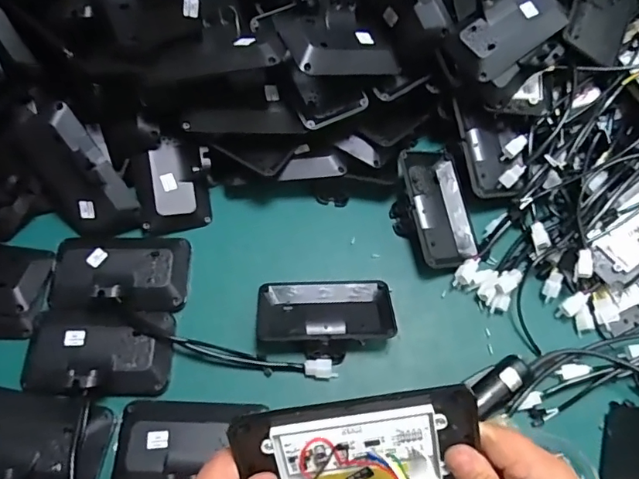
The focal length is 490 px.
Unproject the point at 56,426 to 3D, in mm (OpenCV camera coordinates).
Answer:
(-279, 199, 521)

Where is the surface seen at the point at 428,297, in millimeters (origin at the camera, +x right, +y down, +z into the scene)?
(136, 73, 614)

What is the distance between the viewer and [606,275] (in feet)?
1.943

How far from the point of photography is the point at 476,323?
23.63 inches

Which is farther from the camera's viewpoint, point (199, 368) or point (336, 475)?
point (199, 368)

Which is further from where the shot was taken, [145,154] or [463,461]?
[145,154]

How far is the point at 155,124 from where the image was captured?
601 mm

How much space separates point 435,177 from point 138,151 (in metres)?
0.391

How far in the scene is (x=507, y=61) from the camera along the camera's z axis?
0.622m

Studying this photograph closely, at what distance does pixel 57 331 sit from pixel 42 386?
0.197 feet

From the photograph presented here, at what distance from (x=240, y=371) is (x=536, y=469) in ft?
1.139

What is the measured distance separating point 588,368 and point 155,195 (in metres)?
0.552

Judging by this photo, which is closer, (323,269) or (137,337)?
(137,337)

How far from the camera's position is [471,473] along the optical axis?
31.7cm

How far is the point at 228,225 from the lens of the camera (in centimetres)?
64.5

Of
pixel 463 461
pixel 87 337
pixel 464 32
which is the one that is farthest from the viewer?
pixel 464 32

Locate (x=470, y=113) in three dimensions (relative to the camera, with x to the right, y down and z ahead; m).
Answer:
(0.205, -0.170, 0.666)

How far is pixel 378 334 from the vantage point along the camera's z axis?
0.553 meters

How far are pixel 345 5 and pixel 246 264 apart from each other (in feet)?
1.084

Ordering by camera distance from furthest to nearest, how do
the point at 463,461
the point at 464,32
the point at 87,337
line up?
1. the point at 464,32
2. the point at 87,337
3. the point at 463,461

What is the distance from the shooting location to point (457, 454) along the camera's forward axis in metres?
0.324

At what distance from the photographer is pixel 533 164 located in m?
0.653

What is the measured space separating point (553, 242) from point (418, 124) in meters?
0.232
